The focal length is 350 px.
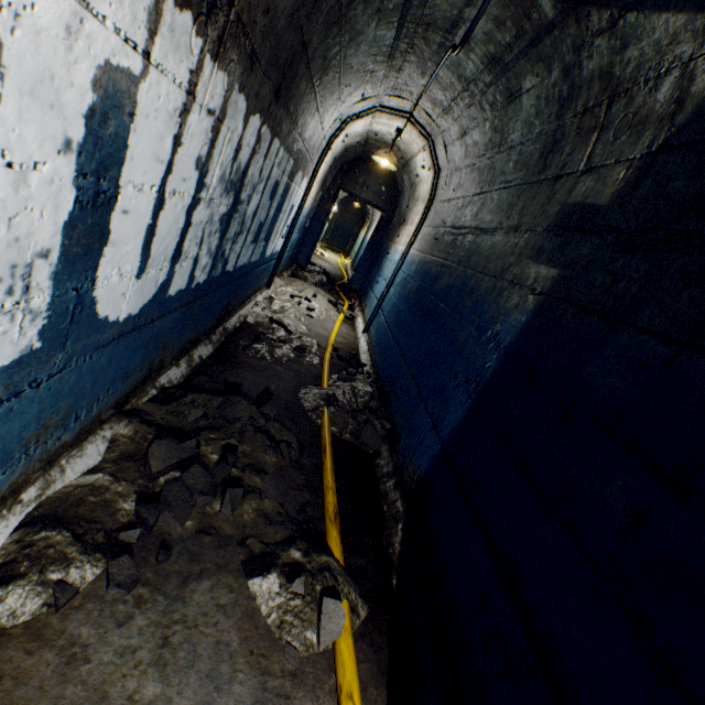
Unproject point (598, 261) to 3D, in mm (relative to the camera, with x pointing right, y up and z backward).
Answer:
(1059, 391, -1516)

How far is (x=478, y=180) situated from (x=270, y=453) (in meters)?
3.12

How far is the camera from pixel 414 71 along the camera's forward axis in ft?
11.5

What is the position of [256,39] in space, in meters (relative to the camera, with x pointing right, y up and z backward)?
(-0.41, 1.33, -1.50)

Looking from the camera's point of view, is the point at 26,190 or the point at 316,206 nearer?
the point at 26,190

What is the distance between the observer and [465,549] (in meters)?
1.53

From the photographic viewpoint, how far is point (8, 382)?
970 millimetres

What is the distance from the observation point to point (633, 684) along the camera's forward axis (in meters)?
0.83

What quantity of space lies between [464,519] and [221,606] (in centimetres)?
107

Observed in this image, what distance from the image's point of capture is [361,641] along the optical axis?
4.85 ft

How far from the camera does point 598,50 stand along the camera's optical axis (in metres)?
1.82

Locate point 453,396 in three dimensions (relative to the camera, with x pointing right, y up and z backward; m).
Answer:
(0.63, -0.27, -2.19)

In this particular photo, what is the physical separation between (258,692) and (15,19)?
1.82 metres

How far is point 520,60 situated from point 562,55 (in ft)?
1.38

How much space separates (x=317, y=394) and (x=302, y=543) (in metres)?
1.62

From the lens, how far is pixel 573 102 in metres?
2.06

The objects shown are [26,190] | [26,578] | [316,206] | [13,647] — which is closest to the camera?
[26,190]

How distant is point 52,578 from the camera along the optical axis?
3.79ft

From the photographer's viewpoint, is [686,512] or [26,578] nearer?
[686,512]

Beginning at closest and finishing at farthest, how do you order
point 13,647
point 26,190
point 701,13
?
point 26,190 < point 13,647 < point 701,13

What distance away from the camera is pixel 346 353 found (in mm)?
4531

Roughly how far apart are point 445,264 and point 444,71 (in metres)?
1.76

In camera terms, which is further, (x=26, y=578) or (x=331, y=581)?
(x=331, y=581)
